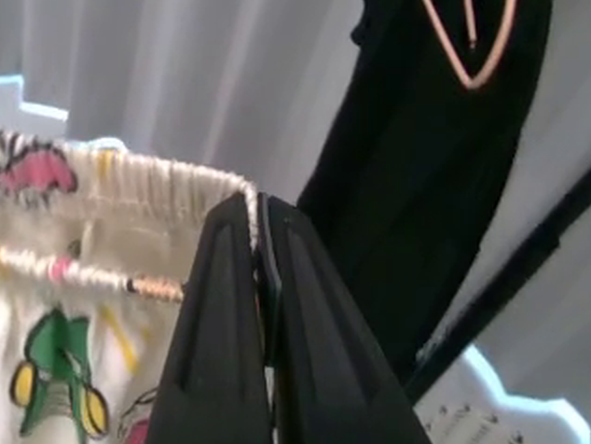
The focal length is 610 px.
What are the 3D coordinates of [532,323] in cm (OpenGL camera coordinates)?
(47.5, -20.8, -130.9)

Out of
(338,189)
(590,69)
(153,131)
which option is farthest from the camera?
(153,131)

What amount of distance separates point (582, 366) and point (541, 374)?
81 mm

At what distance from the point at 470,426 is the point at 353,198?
37.7cm

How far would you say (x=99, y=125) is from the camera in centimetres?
150.0

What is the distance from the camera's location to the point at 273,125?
1321 mm

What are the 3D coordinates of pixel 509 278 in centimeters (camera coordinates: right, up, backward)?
(19.1, -5.2, -58.1)

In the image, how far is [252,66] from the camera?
48.95 inches

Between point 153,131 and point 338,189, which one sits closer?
point 338,189

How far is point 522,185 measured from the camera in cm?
115.7

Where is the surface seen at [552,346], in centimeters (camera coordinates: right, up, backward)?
(51.6, -25.4, -131.2)

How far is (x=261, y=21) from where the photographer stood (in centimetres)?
117.8

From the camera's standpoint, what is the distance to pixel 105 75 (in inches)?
55.26

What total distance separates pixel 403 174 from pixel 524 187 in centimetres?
72.1

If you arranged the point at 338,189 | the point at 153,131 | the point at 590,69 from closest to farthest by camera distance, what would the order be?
the point at 338,189
the point at 590,69
the point at 153,131

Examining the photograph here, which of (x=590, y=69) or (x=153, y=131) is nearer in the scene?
(x=590, y=69)

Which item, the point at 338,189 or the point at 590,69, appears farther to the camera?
the point at 590,69

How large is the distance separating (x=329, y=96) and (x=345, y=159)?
67.8 cm

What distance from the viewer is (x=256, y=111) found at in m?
1.304

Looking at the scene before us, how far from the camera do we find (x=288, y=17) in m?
1.159

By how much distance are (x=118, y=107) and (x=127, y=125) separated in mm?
55

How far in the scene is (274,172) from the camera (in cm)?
139.0

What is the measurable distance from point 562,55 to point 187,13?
69.6 cm
